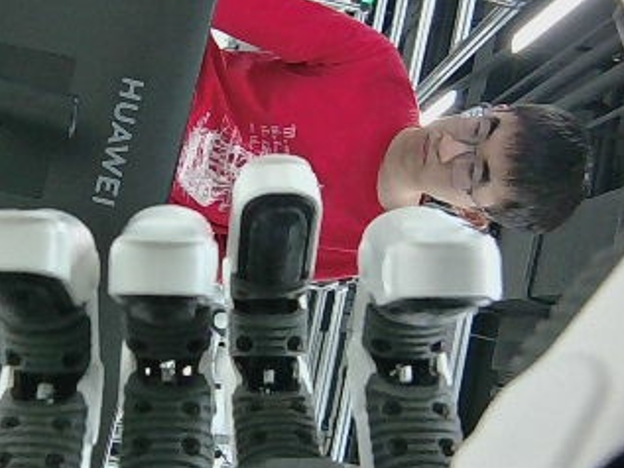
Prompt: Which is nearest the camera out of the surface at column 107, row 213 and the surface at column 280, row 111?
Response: the surface at column 107, row 213

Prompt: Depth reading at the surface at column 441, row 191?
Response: 155.3 cm

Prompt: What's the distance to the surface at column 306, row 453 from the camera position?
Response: 19.9 cm

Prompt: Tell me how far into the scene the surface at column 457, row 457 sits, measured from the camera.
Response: 11.0 cm

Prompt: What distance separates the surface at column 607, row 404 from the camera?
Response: 10.2 cm

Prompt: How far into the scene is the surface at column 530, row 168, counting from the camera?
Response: 146.3 cm

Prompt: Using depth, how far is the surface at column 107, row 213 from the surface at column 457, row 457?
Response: 65.3 cm

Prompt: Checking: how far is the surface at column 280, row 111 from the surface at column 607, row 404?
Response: 151.1 cm

